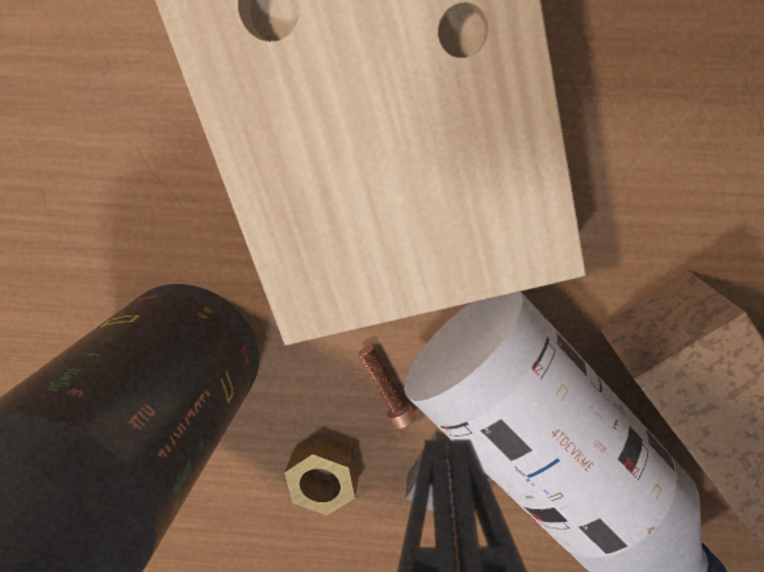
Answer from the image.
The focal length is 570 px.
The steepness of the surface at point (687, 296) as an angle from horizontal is 90 degrees.
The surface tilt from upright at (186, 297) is 0 degrees.
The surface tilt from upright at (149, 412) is 0 degrees.
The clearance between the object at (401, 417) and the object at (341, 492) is 1.1 inches.
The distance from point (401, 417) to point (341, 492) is 2.0 inches.
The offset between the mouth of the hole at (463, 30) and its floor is 0.5 inches.
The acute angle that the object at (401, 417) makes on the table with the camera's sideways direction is 63 degrees.
